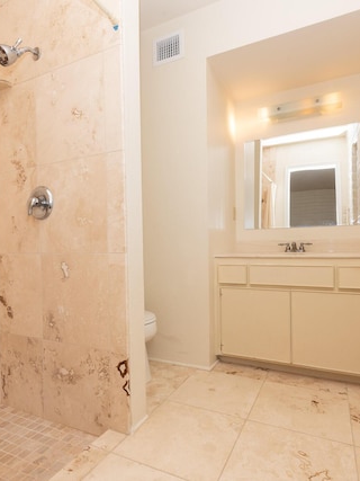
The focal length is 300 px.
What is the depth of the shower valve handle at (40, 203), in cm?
144.9
